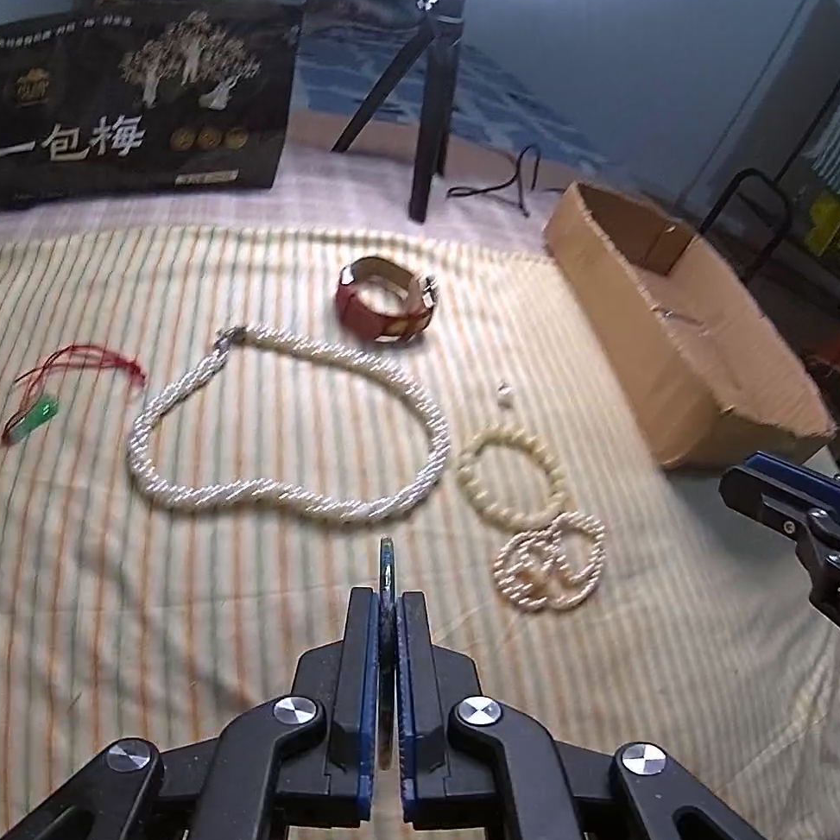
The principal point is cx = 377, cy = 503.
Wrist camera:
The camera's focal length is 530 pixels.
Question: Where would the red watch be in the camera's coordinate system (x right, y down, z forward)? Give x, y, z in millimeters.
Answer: 21, -106, 309

